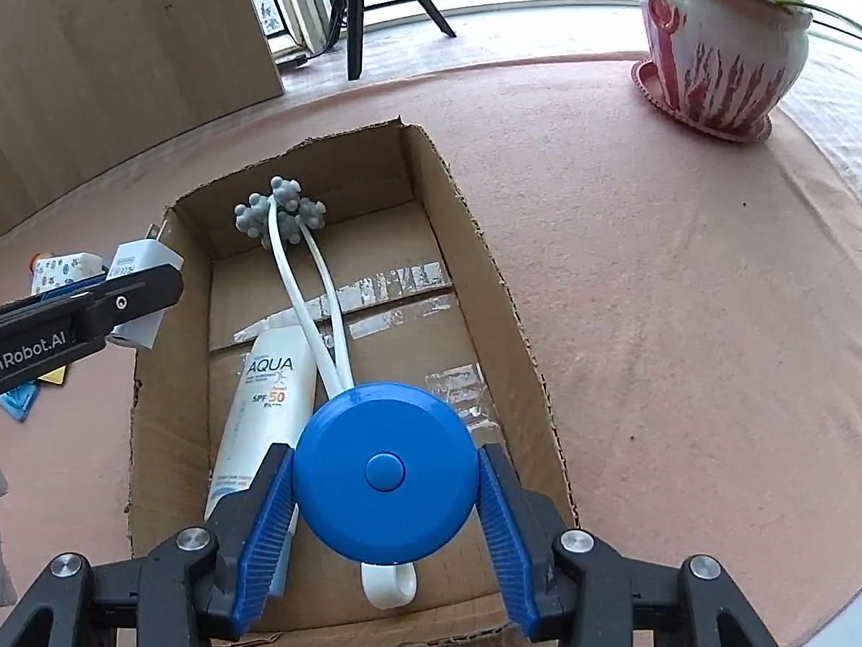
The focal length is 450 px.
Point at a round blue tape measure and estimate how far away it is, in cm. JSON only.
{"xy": [383, 462], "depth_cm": 10.8}
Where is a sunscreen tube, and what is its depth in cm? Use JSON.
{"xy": [271, 410], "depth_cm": 20.5}
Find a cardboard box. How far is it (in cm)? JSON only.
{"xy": [431, 318], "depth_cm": 24.6}
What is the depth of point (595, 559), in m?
0.070
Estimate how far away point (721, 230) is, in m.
0.239
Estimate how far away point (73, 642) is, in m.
0.045
